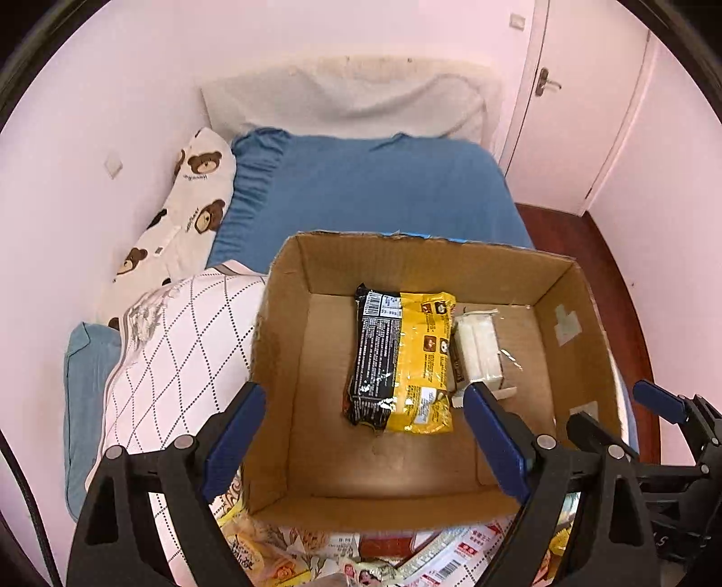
Query: Find the depth of the yellow packet seen at (424, 361). (in centimeters)
Result: 26.2 centimeters.
Query: Estimate the distance between the camera and the bear-print pillow seen at (190, 203). (in centimeters)
Result: 87.6 centimeters.
Query: Who's closer to the camera, pixel (235, 410) or pixel (452, 286)?
Result: Pixel (235, 410).
Query: How far back from the lens is the diamond-pattern white quilt seen at (181, 343) in centimeters?
Result: 30.7 centimeters.
Query: How far apart, point to point, are the blue sheet seen at (379, 190) and the yellow packet seen at (424, 361) in centimeters?
Result: 84.3 centimeters.
Query: What's the range from the camera to the black packet seen at (372, 357) in centimeters?
Result: 26.5 centimeters.
